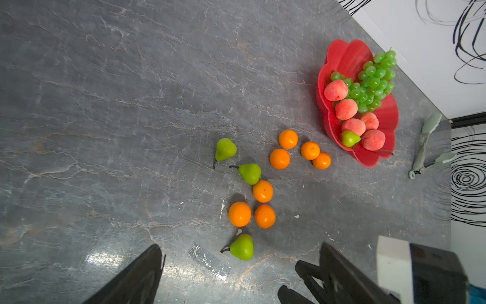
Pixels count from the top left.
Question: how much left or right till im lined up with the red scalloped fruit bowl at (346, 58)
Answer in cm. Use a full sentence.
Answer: In the left-right direction, the red scalloped fruit bowl at (346, 58) is displaced from the claw by 23.9 cm right.

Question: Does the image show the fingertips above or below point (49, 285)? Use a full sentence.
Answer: In the image, the fingertips are above point (49, 285).

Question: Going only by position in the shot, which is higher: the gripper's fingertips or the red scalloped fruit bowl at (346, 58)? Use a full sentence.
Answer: In the shot, the red scalloped fruit bowl at (346, 58) appears higher than the gripper's fingertips.

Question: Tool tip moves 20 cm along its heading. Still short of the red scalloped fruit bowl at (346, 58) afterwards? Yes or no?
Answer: Yes.

